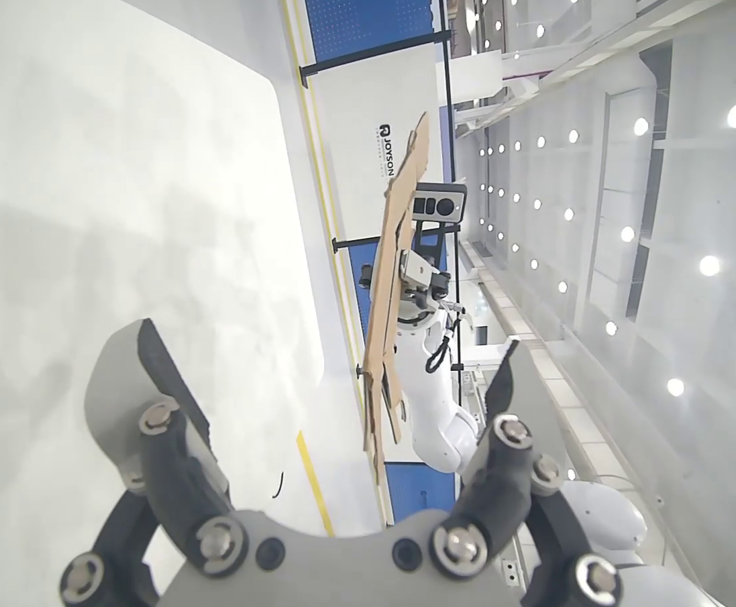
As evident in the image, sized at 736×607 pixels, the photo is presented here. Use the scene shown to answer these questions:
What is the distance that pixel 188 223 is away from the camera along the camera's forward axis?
32.2 centimetres

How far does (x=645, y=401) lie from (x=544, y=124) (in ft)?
16.115

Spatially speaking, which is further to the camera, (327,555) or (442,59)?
(442,59)

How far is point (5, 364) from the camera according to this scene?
0.150 m

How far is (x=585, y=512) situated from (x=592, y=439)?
5571 mm

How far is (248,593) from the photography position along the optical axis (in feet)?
0.149

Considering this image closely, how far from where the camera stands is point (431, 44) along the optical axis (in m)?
2.475

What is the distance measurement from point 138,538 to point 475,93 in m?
5.781

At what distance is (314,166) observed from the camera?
2.865 metres

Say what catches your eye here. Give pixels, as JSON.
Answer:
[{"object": "carton", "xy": [392, 291]}]

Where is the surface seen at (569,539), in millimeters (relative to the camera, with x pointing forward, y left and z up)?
(64, -43, -49)

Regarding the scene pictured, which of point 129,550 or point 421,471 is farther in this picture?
point 421,471

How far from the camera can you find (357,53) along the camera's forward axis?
2.549 meters

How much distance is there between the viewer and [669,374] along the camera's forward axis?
3922mm

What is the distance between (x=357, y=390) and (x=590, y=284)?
165.13 inches

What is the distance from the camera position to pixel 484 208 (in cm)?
742.3

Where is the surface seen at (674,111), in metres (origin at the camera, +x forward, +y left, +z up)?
(3.717, -3.493, 2.190)

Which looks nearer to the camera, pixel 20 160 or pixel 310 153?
pixel 20 160
